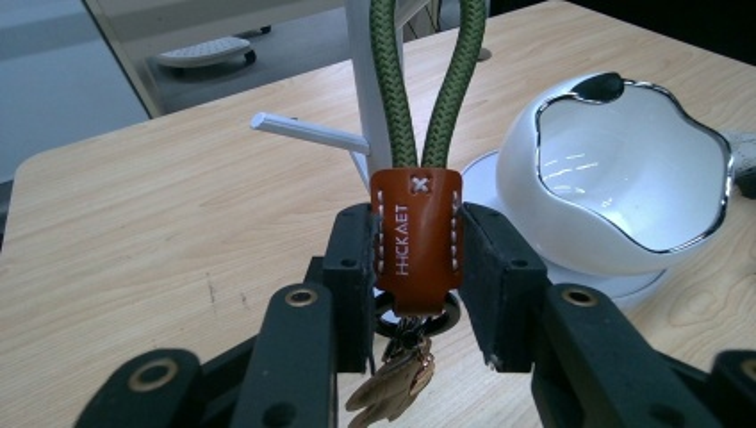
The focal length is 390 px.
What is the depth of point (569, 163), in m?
0.29
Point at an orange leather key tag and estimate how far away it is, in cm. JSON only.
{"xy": [416, 193], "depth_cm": 9.5}
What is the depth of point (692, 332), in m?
0.24
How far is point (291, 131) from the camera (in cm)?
14.5
